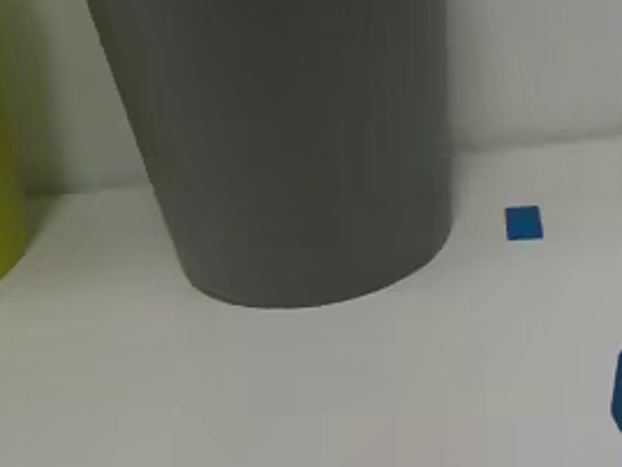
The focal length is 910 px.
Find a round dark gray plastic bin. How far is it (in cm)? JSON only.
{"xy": [278, 45], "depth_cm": 39.0}
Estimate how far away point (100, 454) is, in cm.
37.3
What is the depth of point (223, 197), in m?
0.431
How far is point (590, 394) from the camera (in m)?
0.355
